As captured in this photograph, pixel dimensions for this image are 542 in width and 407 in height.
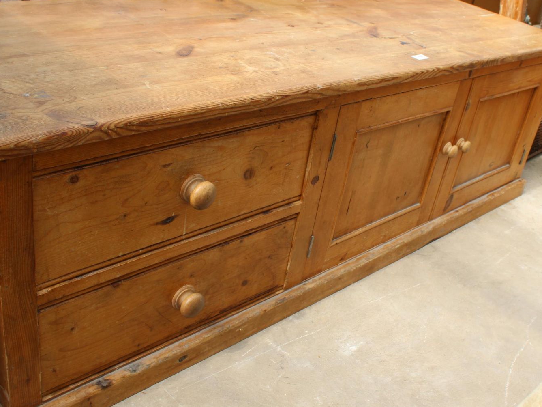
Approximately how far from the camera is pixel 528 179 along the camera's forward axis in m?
2.66

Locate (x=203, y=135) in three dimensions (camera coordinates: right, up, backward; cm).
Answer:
(-13, 13, -120)

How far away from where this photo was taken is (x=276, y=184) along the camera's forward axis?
1430mm

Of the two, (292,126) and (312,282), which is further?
(312,282)

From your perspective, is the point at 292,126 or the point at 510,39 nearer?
the point at 292,126

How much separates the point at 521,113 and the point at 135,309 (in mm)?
1528

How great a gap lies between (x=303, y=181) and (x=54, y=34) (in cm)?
62

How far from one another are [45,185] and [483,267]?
149 cm

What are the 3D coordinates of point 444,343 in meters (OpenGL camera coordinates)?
(0.47, -0.38, -1.71)

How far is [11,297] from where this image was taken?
3.58 ft

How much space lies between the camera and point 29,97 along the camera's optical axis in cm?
105

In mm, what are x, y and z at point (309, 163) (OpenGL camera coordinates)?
(90, 93, -1465)

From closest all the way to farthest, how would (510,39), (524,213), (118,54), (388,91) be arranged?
1. (118,54)
2. (388,91)
3. (510,39)
4. (524,213)

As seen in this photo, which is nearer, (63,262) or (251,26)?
(63,262)

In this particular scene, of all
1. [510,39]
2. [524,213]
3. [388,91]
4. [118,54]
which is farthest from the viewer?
[524,213]

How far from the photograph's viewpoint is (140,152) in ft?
3.69

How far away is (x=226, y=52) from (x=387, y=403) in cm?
89

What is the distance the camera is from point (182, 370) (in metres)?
1.50

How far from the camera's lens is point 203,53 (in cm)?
135

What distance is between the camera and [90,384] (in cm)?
132

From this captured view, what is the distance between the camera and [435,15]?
2004 millimetres

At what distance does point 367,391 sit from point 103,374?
62 cm

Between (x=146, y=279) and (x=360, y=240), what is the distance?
2.46ft
